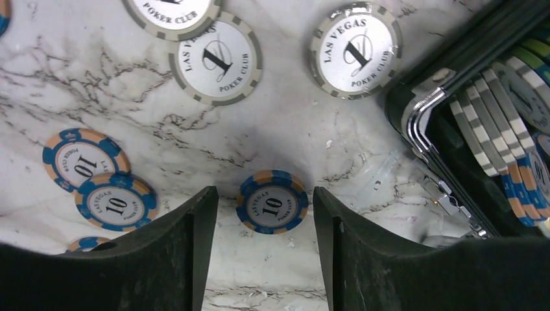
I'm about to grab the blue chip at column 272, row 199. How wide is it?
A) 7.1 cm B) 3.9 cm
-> B)
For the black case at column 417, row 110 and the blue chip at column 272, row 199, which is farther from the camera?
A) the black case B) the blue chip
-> B)
